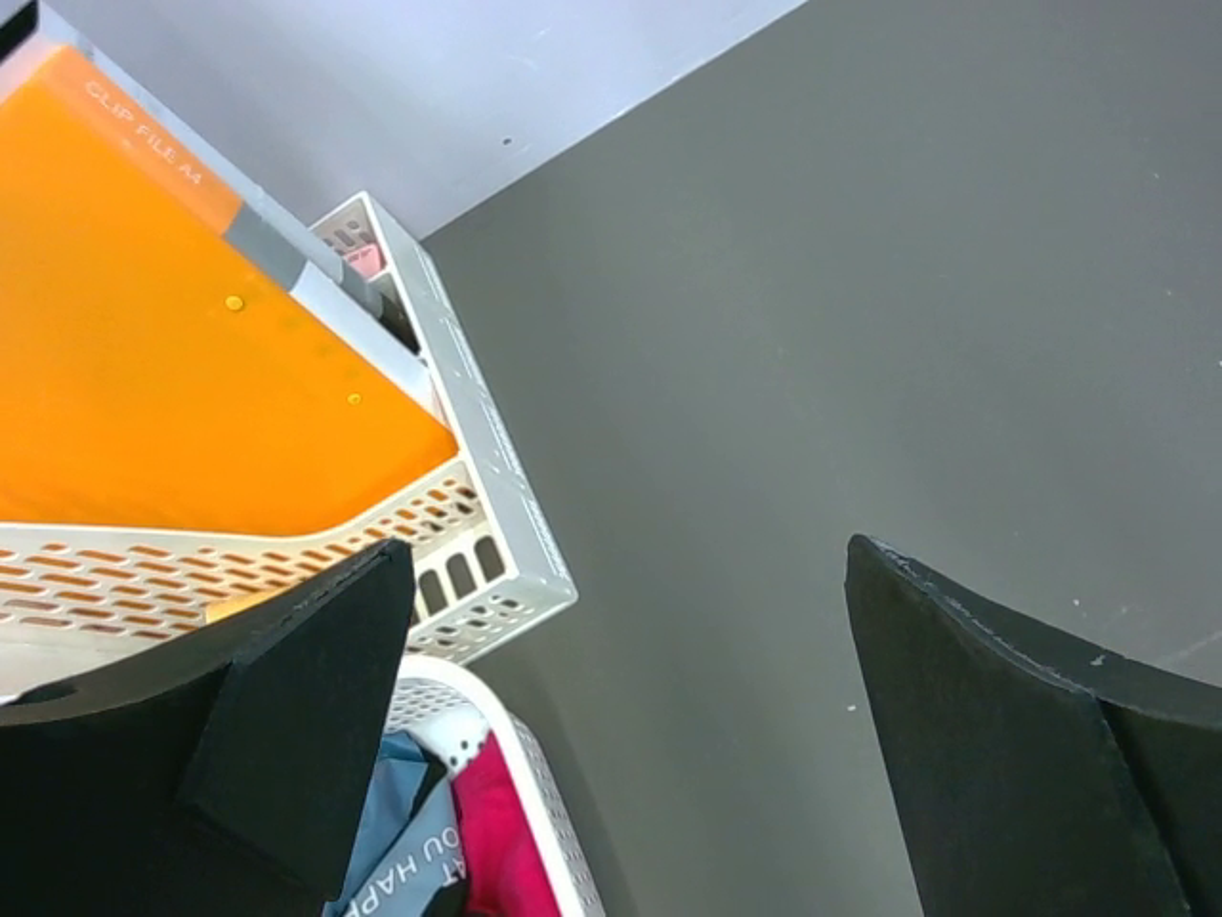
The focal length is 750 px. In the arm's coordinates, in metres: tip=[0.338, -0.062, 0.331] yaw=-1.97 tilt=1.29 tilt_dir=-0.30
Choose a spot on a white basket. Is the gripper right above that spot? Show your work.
White basket: pixel (443, 705)
Where the gripper would land: (811, 700)
Offset right in the picture ≈ -0.219 m
Offset up in the picture ≈ 0.001 m
Picture right, in the arm's axes = (cos(yaw), sin(yaw)) = (cos(-1.97), sin(-1.97)) = (-0.389, -0.921)
Picture up, in the arm's axes = (-sin(yaw), cos(yaw)) = (0.921, -0.389)
Move = offset right × picture right + offset up × picture up = -0.219 × (-0.389, -0.921) + 0.001 × (0.921, -0.389) = (0.086, 0.201) m
New position = tip + move = (0.338, -0.062) + (0.086, 0.201) = (0.424, 0.139) m
Distance to move = √(0.086² + 0.201²) = 0.219 m
Lined up (within 0.02 m)? 0.219 ≥ 0.02, so no
